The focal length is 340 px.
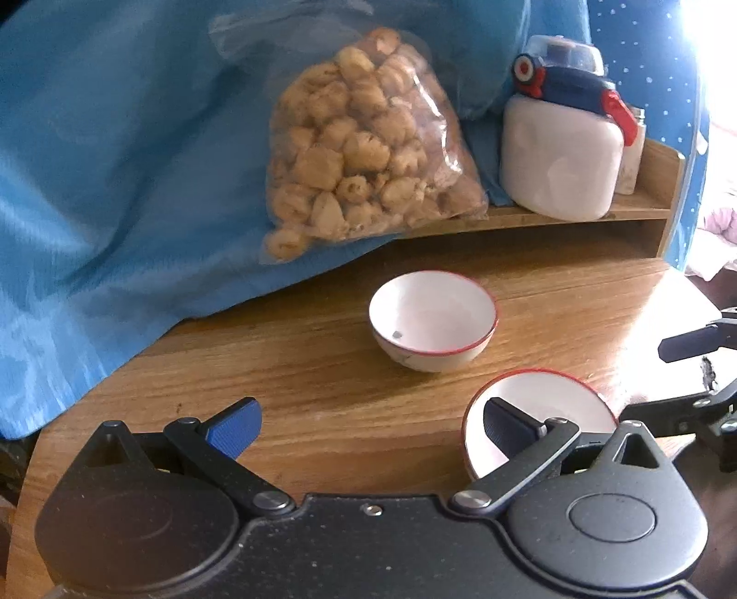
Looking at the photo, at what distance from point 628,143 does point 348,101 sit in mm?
250

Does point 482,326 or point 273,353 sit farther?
point 273,353

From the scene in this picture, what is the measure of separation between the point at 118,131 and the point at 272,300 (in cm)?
21.0

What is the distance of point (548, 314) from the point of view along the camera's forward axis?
26.7 cm

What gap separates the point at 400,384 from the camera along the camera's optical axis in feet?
0.753

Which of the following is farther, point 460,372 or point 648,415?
point 460,372

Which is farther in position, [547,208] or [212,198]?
[212,198]

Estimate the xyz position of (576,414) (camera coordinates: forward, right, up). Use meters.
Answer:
(0.164, 0.115, -0.055)

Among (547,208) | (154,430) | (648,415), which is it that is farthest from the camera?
(547,208)

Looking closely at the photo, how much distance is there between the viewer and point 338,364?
24.8 centimetres

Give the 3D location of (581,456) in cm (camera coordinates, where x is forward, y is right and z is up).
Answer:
(7.8, 5.8, -3.9)

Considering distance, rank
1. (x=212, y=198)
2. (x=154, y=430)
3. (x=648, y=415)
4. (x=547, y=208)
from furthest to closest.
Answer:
(x=212, y=198), (x=547, y=208), (x=154, y=430), (x=648, y=415)

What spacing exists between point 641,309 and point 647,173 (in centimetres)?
19.2

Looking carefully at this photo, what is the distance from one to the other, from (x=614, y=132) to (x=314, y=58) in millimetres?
235

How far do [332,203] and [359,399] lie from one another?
0.420 feet

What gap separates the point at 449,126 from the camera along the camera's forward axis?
0.711ft

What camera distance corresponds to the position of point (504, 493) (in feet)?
0.199

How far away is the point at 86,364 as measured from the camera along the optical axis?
0.789ft

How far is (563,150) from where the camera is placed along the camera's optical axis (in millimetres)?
215

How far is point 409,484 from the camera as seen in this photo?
0.574ft

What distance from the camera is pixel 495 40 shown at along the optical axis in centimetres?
18.7

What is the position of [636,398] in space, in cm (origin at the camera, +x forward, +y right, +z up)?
(19.1, 19.2, -5.9)

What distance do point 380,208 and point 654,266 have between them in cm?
35.1
